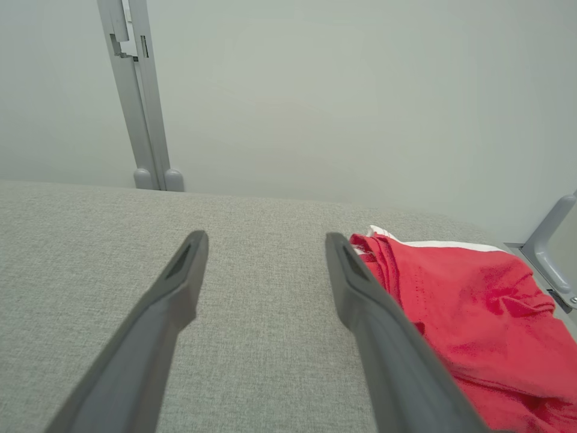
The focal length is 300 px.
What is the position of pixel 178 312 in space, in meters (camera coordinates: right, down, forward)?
(-0.029, 0.026, 0.077)

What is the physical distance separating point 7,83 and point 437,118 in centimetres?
84.6

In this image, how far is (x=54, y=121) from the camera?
1.828ft

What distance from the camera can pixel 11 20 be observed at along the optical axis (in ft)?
1.45

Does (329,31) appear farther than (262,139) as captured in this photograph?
No

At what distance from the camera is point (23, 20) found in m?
0.45

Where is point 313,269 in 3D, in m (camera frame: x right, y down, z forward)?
(0.023, 0.050, 0.284)

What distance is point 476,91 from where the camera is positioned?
580 mm

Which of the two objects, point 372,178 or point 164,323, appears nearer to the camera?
point 164,323

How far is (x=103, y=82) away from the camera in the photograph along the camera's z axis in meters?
0.52

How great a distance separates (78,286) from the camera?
0.23m

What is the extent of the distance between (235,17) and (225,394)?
53.4cm

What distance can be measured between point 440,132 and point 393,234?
1.265ft

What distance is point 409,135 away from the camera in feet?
2.06

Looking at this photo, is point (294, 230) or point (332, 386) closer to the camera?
point (332, 386)

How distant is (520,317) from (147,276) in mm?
294

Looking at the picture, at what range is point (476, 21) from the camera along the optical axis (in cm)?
50.7

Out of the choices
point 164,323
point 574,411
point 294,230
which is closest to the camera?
point 164,323

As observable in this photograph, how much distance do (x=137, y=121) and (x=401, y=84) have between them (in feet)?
1.70

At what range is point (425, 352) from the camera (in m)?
0.07

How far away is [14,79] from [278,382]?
0.71 meters

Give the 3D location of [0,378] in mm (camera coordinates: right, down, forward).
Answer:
(-186, 106, 166)

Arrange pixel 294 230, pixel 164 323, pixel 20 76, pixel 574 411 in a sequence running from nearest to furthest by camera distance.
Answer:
pixel 164 323 < pixel 574 411 < pixel 294 230 < pixel 20 76
